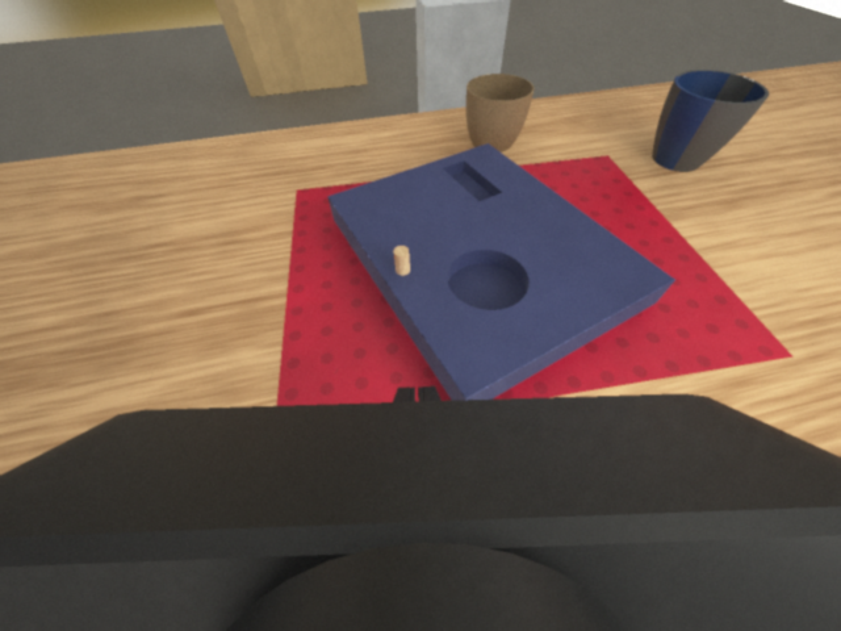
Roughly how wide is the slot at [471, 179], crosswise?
2.4 cm
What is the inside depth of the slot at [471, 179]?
1.0 cm
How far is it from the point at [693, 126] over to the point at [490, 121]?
17.6 cm
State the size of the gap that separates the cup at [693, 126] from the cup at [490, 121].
12.0 cm
